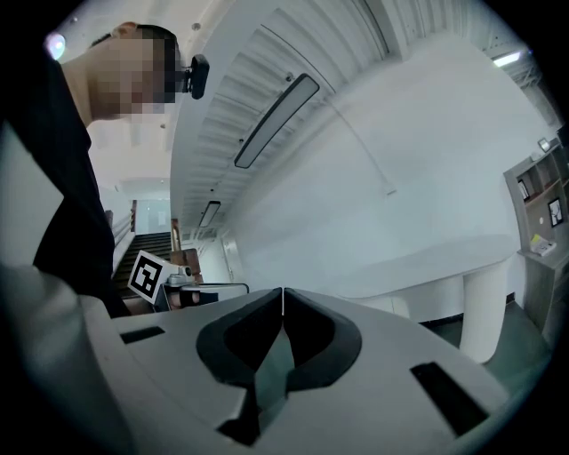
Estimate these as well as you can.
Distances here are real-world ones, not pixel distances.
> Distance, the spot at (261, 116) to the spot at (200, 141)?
82 cm
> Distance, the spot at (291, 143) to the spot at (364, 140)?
103 cm
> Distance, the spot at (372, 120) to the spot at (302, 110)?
86 cm
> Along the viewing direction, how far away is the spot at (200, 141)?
138 cm
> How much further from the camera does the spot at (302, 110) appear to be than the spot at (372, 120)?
43 cm
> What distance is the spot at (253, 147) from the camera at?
135 cm
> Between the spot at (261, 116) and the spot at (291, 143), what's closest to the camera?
the spot at (261, 116)
